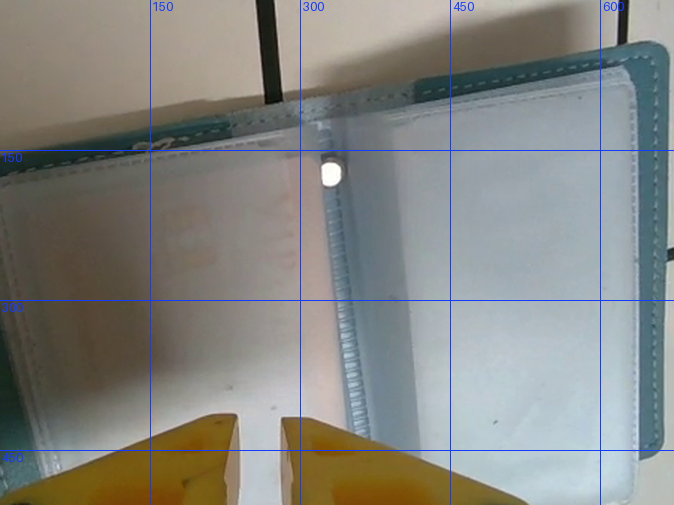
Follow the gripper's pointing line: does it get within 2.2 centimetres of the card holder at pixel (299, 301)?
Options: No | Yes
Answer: Yes
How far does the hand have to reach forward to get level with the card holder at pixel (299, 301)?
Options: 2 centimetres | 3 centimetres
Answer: 3 centimetres
